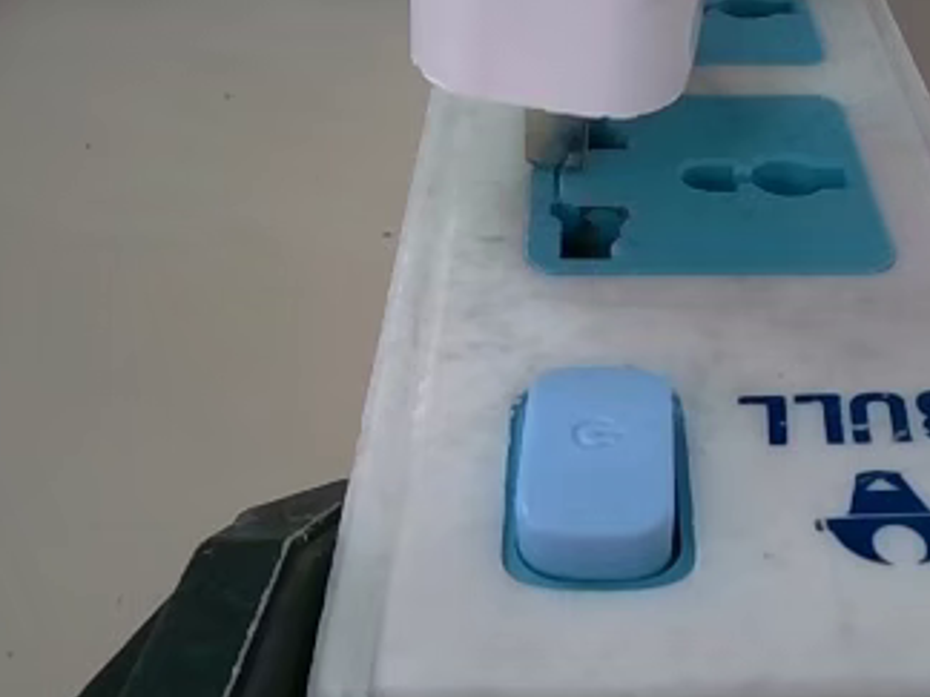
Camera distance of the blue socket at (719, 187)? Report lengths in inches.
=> 4 inches
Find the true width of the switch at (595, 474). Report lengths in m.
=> 0.01 meters
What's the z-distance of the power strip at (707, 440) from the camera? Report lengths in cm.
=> 8 centimeters
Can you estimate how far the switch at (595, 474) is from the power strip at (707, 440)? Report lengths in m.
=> 0.01 meters
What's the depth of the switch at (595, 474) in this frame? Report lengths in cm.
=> 7 centimeters
